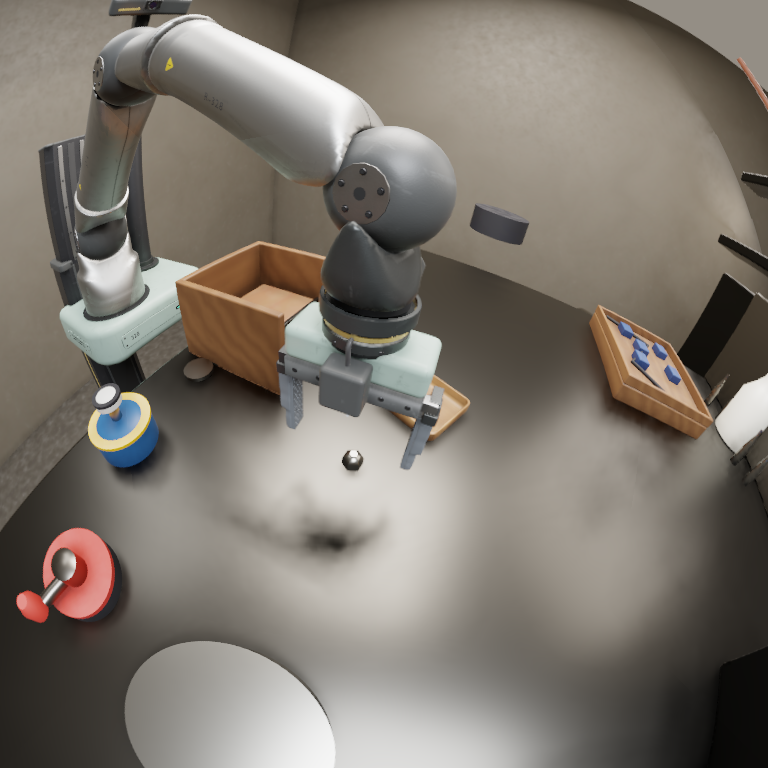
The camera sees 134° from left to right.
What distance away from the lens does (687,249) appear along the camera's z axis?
55.75 inches

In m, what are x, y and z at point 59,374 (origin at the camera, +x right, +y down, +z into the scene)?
(-1.750, -0.051, 1.156)

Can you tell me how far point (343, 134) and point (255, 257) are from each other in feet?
1.539

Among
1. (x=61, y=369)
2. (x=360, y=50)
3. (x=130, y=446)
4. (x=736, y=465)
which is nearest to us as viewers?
(x=130, y=446)

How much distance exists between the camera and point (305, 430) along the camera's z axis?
16.16 inches

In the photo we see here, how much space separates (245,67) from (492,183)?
214.0 cm

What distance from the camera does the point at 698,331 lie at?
1106 mm

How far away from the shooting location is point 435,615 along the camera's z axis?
0.264 meters

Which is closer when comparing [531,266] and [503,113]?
[503,113]

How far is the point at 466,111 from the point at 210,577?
2.399 m

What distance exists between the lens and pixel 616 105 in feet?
3.649

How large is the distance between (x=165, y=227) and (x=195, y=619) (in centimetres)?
210.8

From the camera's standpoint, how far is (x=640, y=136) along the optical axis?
116.2 centimetres

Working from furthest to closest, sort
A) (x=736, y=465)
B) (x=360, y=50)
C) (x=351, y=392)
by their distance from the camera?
1. (x=360, y=50)
2. (x=736, y=465)
3. (x=351, y=392)

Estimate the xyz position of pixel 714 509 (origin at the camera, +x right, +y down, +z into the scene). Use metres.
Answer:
(0.669, 0.254, 0.387)

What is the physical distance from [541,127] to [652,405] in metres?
1.883

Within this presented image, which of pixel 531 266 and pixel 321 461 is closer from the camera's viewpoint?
pixel 321 461

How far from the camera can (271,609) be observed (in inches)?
9.61

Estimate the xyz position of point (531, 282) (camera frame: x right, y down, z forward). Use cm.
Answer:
(103.7, -71.4, 207.9)

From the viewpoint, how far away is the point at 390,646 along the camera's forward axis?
23.6 centimetres

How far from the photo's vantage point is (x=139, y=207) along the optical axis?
539 mm

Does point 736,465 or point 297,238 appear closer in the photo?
point 736,465

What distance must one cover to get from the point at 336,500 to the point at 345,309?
23.1 centimetres
